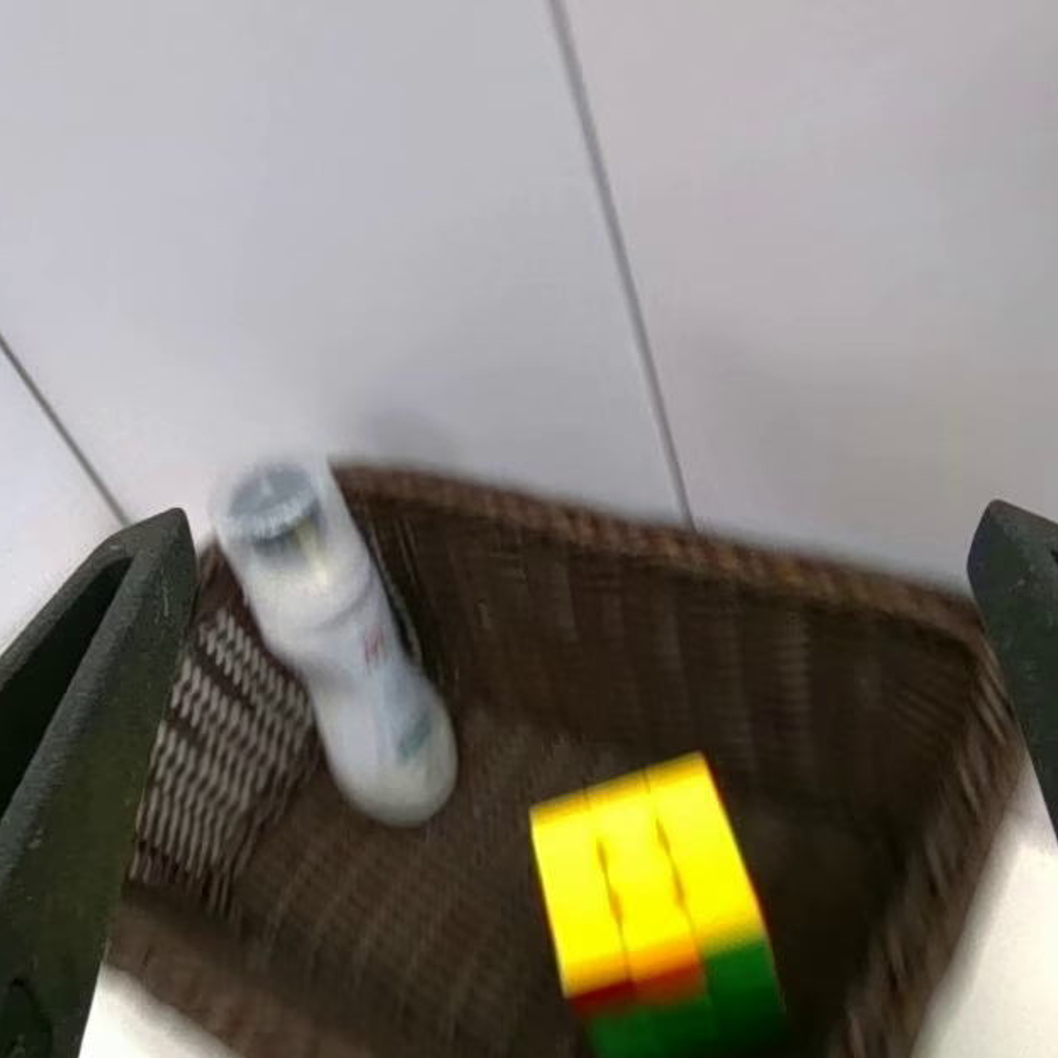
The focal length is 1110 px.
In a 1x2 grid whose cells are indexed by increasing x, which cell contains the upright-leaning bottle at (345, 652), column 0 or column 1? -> column 0
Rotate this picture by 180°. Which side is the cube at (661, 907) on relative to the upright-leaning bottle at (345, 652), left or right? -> left
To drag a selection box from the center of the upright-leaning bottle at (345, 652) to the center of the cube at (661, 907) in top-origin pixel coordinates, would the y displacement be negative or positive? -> positive
